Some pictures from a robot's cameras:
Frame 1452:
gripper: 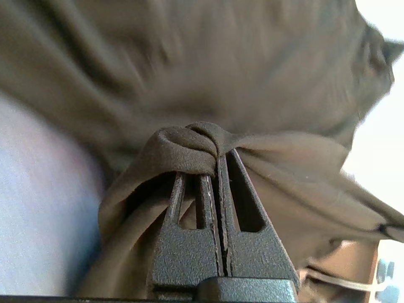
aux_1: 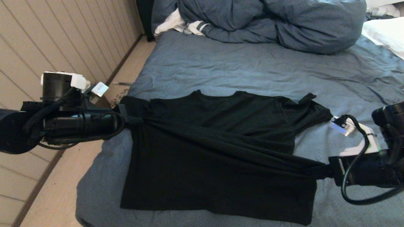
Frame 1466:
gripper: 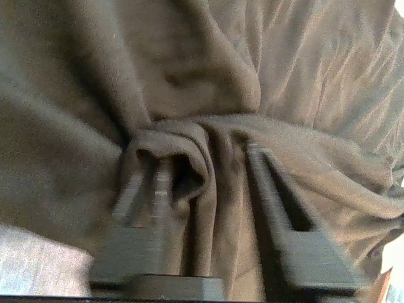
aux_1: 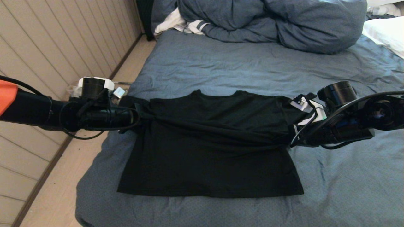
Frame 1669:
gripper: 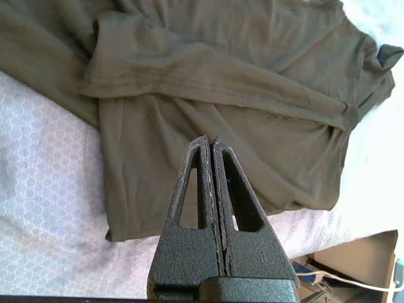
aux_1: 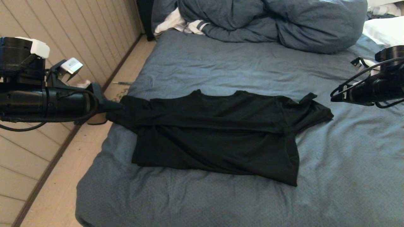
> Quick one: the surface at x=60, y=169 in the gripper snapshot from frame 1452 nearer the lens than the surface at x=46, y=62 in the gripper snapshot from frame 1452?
no
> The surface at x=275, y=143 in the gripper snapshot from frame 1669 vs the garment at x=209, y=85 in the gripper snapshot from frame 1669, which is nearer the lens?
garment at x=209, y=85 in the gripper snapshot from frame 1669
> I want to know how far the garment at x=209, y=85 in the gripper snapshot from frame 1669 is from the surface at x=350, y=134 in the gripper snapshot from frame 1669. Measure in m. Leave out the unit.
0.397
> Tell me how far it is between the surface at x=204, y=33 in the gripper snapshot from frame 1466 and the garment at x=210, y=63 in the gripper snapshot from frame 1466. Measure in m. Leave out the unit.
0.012
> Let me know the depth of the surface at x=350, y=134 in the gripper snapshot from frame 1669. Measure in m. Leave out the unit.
0.562
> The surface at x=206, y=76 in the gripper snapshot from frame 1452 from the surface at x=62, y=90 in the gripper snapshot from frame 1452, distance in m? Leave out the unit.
0.114
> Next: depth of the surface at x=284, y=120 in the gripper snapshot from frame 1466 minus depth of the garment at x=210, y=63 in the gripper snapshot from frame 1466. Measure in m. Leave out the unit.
0.061
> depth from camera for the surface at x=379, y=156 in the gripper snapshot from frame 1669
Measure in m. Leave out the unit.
0.683
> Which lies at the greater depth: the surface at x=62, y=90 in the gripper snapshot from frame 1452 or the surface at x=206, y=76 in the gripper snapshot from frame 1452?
surface at x=206, y=76 in the gripper snapshot from frame 1452
